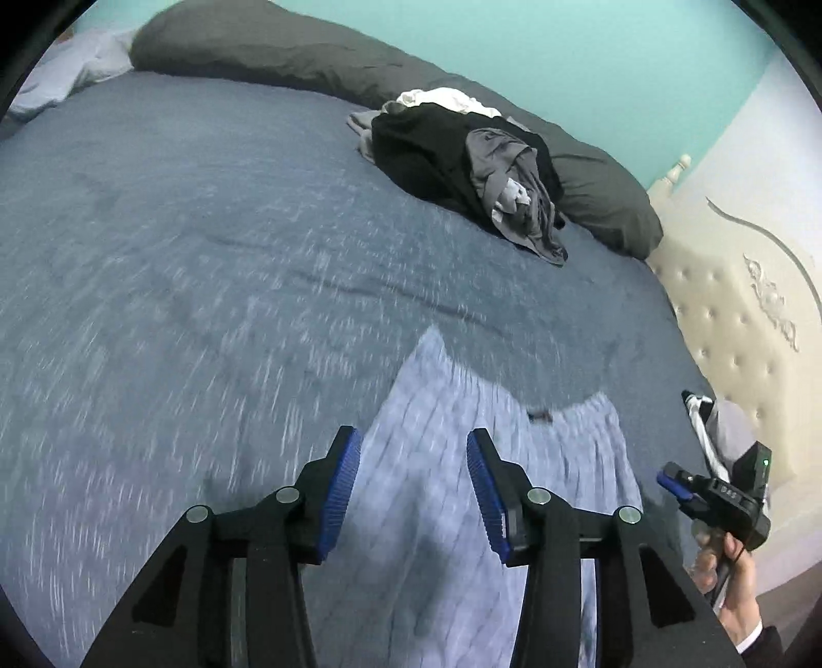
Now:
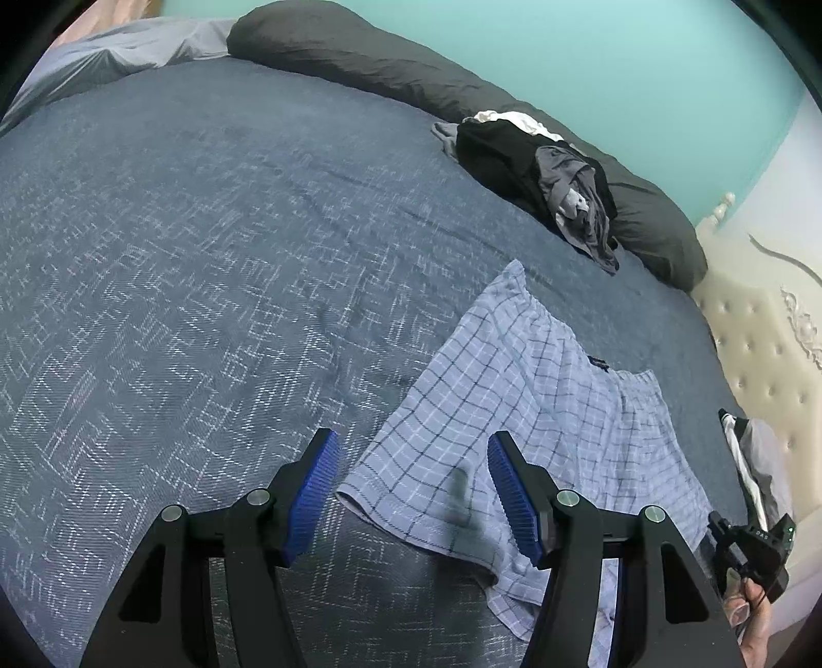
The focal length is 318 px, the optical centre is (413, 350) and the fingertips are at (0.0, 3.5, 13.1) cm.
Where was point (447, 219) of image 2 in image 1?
[351, 268]
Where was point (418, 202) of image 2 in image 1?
[316, 252]
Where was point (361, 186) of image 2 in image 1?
[244, 248]
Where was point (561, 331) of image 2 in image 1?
[494, 401]
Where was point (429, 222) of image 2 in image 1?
[326, 283]
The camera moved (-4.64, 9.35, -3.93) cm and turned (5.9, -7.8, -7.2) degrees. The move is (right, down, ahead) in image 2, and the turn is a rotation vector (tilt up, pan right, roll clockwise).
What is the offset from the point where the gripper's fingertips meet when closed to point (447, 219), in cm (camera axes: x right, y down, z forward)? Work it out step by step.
Match in image 1: (351, 268)
Lens distortion: too large to triangulate
Depth ≈ 32.0 cm
Right of the camera ≈ 3.7 cm
Down from the camera ≈ -14.2 cm
From the fingertips = (right, down, depth) - fingertips = (3.7, -14.2, 32.0) - (0.0, 3.5, 13.1) = (3.7, -17.7, 18.9) cm
Between the fingers? no
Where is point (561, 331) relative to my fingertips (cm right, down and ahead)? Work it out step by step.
Match in image 1: (494, 401)
Lens distortion: small
With the camera's turn undone = (494, 401) rotated by (-5.9, 7.8, 7.2) degrees = (535, 452)
Shift in y = 452 - 331 = 121 px
Pixels from centre = 452 - 350 = 102 px
Depth = (focal length · move down - pixels from centre · move ahead) / shift = (318 · 9.35 - 102 · (-3.93)) / 121 = (2973.3 - (-400.86)) / 121 = 3374.16 / 121 = 27.9 cm
Right of the camera ≈ 14.2 cm
Down from the camera ≈ -1.8 cm
From the fingertips = (right, down, depth) - fingertips = (14.2, -1.8, 27.9) - (0.0, 3.5, 13.1) = (14.2, -5.3, 14.8) cm
Between the fingers? no
